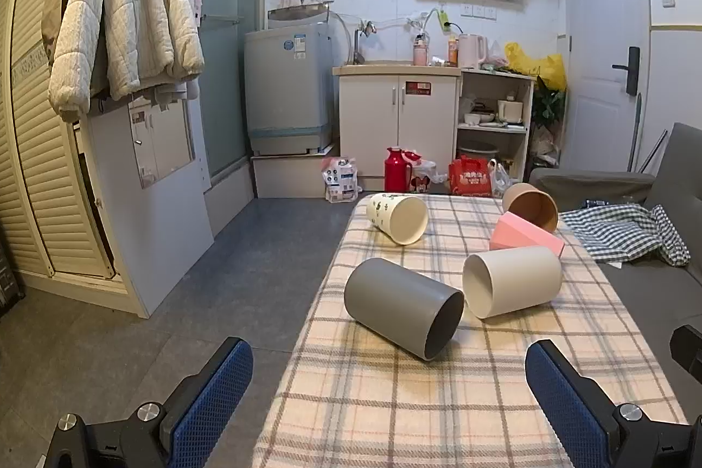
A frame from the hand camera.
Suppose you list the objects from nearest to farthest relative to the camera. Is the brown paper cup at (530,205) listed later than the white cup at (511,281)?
yes
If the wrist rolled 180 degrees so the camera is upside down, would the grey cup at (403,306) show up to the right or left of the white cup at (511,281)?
right
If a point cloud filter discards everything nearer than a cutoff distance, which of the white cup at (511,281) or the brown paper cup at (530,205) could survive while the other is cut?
the brown paper cup
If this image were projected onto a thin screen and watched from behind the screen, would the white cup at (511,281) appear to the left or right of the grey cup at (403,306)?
left
